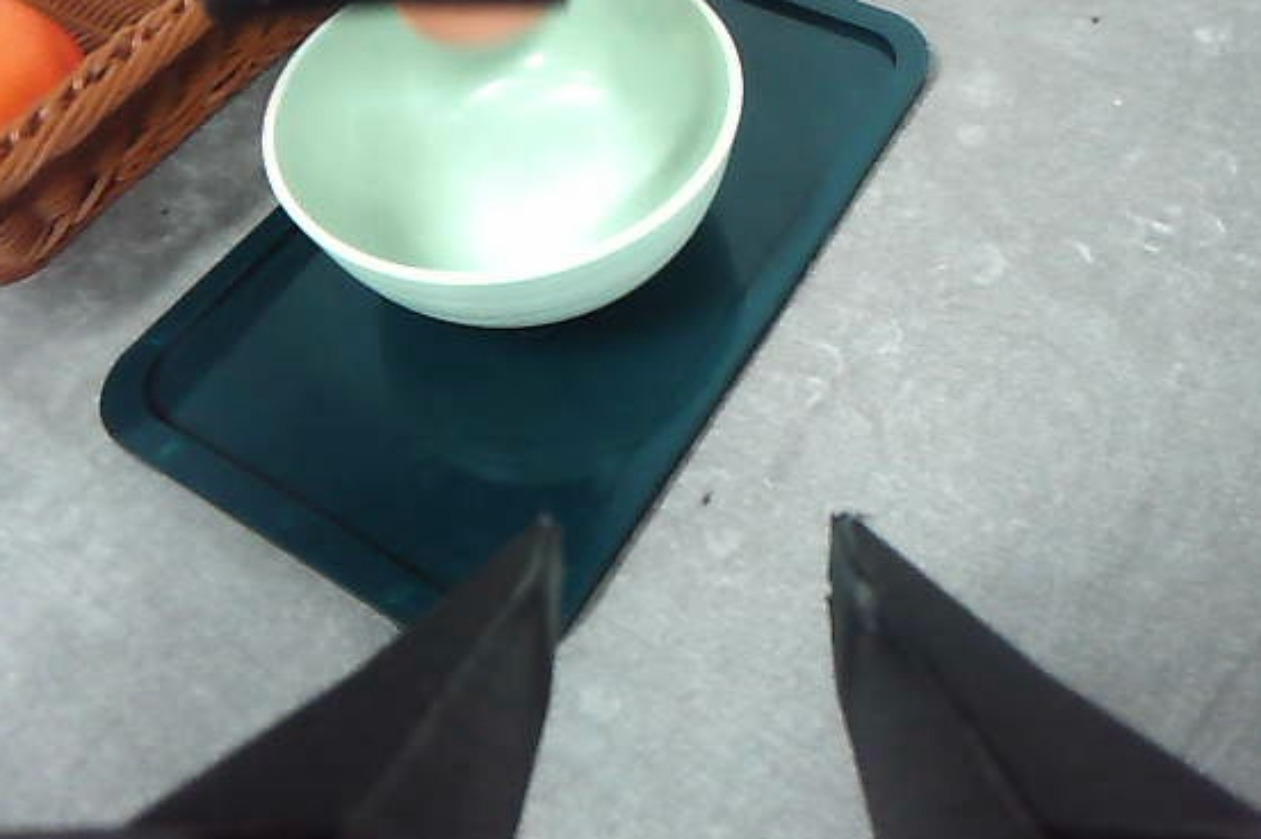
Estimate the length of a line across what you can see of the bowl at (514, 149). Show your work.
Real size ≈ 12.4 cm
Opposite edges: (278, 203), (742, 102)
Size in pixels = √((742 - 278)² + (203 - 102)²) = 475 px
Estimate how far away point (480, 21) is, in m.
0.257
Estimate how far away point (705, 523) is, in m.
0.282
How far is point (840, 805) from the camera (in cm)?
24.1
